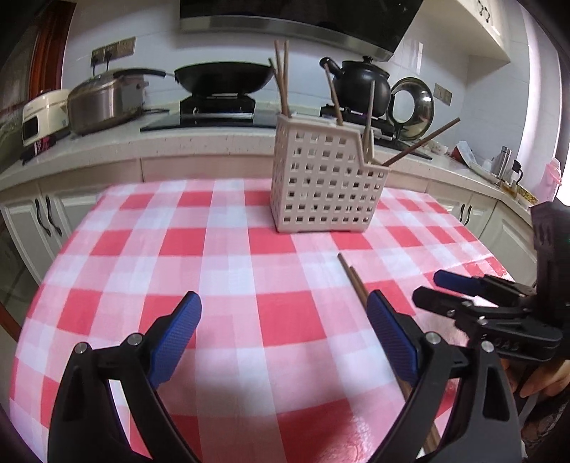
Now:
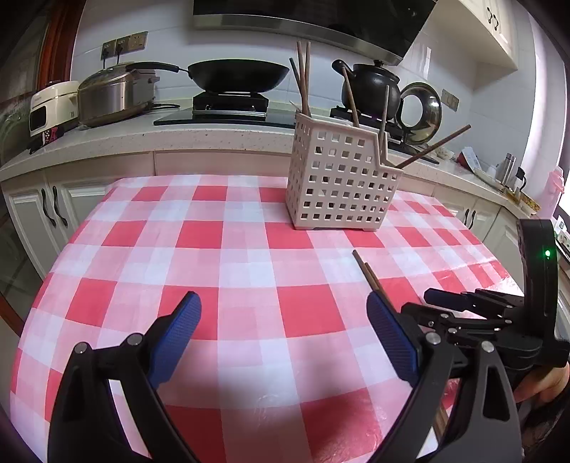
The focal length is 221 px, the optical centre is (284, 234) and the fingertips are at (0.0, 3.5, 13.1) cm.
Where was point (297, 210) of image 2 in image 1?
[279, 214]
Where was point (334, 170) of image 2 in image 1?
[315, 171]
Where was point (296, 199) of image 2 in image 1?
[278, 202]
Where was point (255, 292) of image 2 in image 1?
[235, 300]
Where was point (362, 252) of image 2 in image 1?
[347, 255]
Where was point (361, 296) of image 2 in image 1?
[345, 302]
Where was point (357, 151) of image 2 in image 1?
[338, 150]
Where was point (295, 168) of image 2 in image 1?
[277, 170]
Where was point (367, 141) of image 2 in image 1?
[349, 139]
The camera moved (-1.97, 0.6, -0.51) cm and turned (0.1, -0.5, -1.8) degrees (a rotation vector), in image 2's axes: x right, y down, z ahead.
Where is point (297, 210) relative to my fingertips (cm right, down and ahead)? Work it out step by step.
Same point in image 1: (279, 214)
Lens distortion: small
With the camera's turn undone = (279, 214) rotated by (-0.1, 0.5, 1.8) degrees = (282, 214)
Parallax in x = 282 - 297 = -15 px
Pixels from centre = 282 - 284 = -2 px
Depth = (focal length × move right - pixels from centre × move ahead) / parallax = (221 × (-1.97) - (-2) × (-0.51)) / (-15) = (-435.37 - 1.02) / (-15) = -436.39 / (-15) = 29.1 cm
Right of the camera = (x - centre x) × depth / focal length = (297 - 284) × 29.1 / 221 = 1.7 cm
Down from the camera = (y - centre y) × depth / focal length = (210 - 234) × 29.1 / 221 = -3.2 cm
Offset = (right, down, depth) - fingertips = (1.7, -3.2, 29.1) - (0.0, 3.5, 13.1) = (1.7, -6.7, 16.0) cm
Would closing now pinch that exact spot? no
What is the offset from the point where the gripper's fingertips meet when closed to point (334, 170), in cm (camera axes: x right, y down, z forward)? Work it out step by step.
Same point in image 1: (315, 171)
Lens distortion: too large to triangulate
Depth by eye ≈ 25.2 cm
Right of the camera ≈ 6.1 cm
Down from the camera ≈ -7.7 cm
Offset = (right, down, depth) - fingertips = (6.1, -7.7, 25.2) - (0.0, 3.5, 13.1) = (6.1, -11.2, 12.1) cm
Would closing now pinch that exact spot? no
